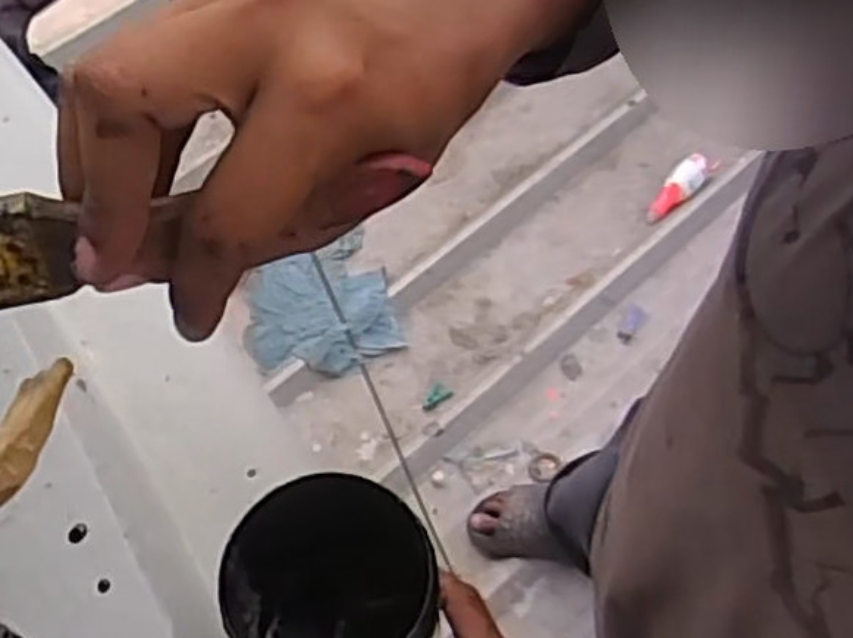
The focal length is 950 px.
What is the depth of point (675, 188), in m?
1.797
